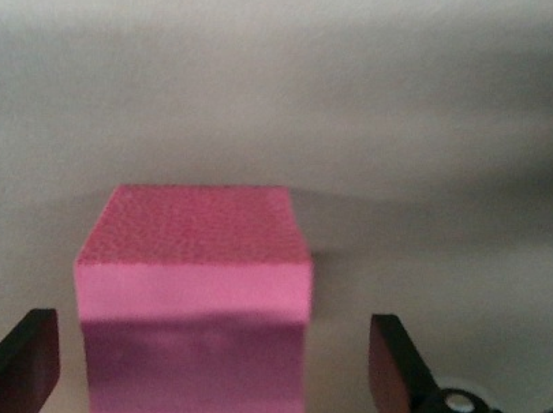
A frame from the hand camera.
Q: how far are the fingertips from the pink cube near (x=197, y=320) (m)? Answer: The gap is 0.038m.
